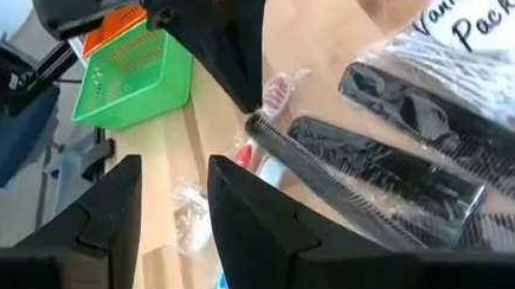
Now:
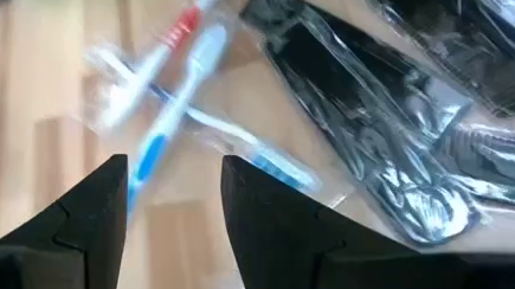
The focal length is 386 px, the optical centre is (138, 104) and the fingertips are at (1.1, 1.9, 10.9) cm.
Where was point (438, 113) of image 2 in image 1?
[461, 201]
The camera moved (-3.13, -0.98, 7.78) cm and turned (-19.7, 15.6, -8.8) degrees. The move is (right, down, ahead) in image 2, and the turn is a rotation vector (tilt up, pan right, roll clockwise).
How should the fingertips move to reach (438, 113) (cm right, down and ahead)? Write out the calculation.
Same point in image 1: (461, 201)
Lens distortion: small
With the camera's turn undone = (461, 201) rotated by (19.7, -15.6, 8.8) degrees = (299, 94)
Shift in x = 299 - 438 = -139 px
Pixels from centre = 299 - 138 = 161 px
Depth = (focal length * move right - pixels from centre * move ahead) / shift = (386 * (-3.13) - 161 * 7.78) / (-139) = (-1208.18 - 1252.58) / (-139) = -2460.76 / (-139) = 17.7 cm
Right of the camera = (x - centre x) * depth / focal length = (438 - 138) * 17.7 / 386 = 13.8 cm
Down from the camera = (y - centre y) * depth / focal length = (113 - 104) * 17.7 / 386 = 0.4 cm
Offset = (right, down, depth) - fingertips = (13.8, 0.4, 17.7) - (1.1, 1.9, 10.9) = (12.7, -1.5, 6.8) cm
Would closing now pinch that exact spot? no
